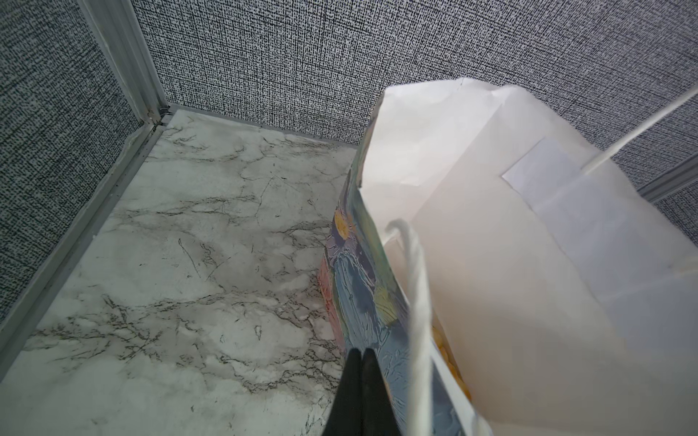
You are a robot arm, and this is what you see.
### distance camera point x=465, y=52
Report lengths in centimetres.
39.5

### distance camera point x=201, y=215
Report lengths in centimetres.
33.3

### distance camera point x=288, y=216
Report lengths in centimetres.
36.9

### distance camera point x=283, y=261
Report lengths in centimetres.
33.0

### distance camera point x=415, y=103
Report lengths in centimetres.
14.2

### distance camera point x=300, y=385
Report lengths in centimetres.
26.5

